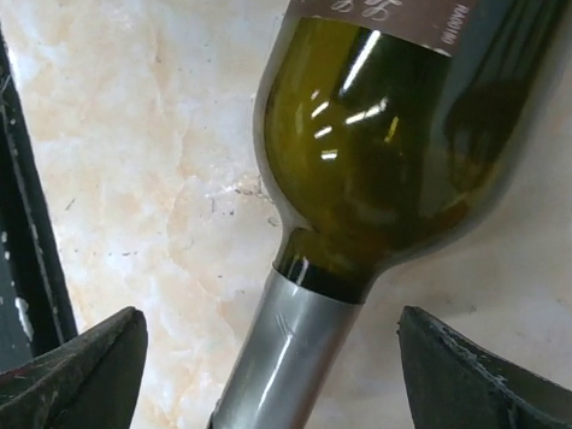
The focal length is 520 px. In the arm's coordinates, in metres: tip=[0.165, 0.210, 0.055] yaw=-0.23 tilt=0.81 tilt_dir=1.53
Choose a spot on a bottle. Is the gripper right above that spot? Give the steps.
Bottle: pixel (416, 37)
Spot straight below the gripper: (273, 317)
Gap right in the image ~ 0.038 m
Gap up in the image ~ 0.067 m
Image right, in the arm's axes = (cos(yaw), sin(yaw)) = (cos(-0.23), sin(-0.23)) = (0.974, -0.228)
Image up, in the arm's axes = (-sin(yaw), cos(yaw)) = (0.228, 0.974)
Move = gap right * image right + gap up * image up = 0.038 * (0.974, -0.228) + 0.067 * (0.228, 0.974) = (0.052, 0.057) m
Goal = tip + move = (0.165, 0.210) + (0.052, 0.057) = (0.217, 0.267) m
Distance to move = sqrt(0.052**2 + 0.057**2) = 0.077 m
Lined up (within 0.02 m)? 0.077 >= 0.02, so no
